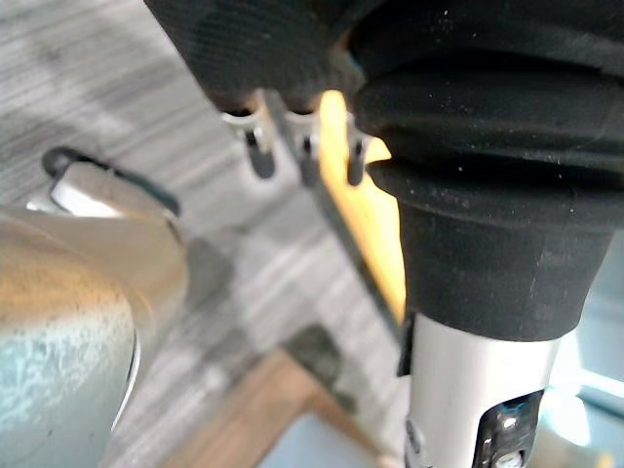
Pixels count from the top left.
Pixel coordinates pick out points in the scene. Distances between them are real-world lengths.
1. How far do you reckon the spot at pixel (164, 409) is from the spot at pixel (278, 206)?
43 centimeters
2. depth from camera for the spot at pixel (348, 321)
75 centimeters
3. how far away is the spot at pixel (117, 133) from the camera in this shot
46 centimeters
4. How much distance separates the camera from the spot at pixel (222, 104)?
10 centimeters
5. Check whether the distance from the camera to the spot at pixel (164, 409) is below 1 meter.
yep
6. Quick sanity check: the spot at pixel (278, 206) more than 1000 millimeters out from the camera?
nope
